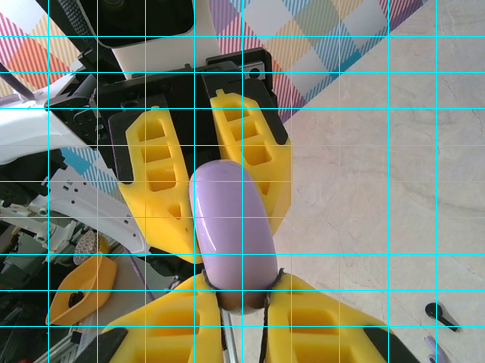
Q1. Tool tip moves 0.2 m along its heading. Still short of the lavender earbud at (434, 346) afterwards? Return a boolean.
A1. false

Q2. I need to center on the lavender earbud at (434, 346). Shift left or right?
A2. right

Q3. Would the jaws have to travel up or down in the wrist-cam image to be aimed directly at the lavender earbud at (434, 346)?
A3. down

